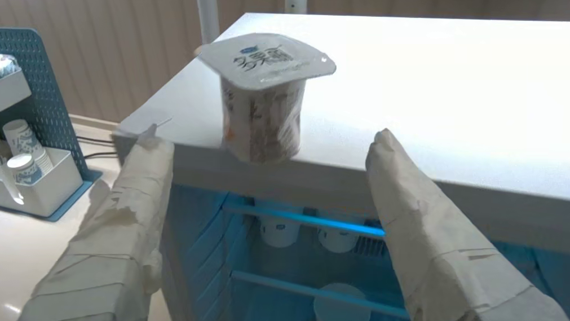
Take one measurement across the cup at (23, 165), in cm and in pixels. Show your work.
Real size ≈ 7.4 cm
Edges: (18, 155), (32, 184)
Apparent size = √((32 − 18)² + (184 − 155)²) = 32 px
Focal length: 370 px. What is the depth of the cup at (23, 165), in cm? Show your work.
Depth = focal length × real size ÷ apparent size = 370 × 7.4 ÷ 32 = 85.6 cm
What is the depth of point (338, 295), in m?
0.435
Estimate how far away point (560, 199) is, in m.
0.185
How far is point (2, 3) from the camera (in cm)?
109.7
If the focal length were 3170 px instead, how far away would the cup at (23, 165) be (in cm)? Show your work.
Depth = focal length × real size ÷ apparent size = 3170 × 7.4 ÷ 32 = 733.1 cm
